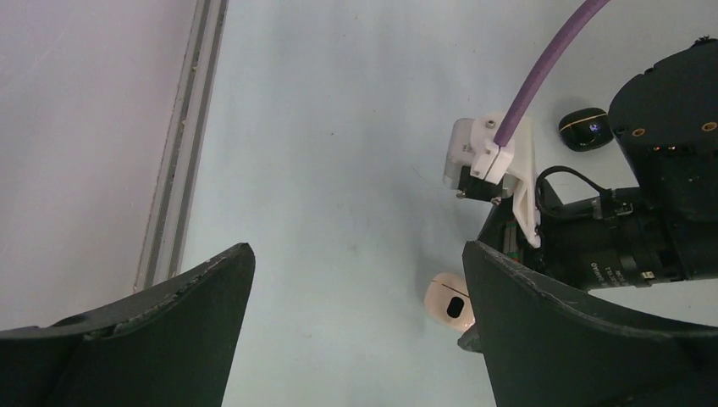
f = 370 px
The fingertips would come level with the closed black case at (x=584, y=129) after a forward move of 0.221 m.
To grasp the closed black case, the jaws have to slide right.
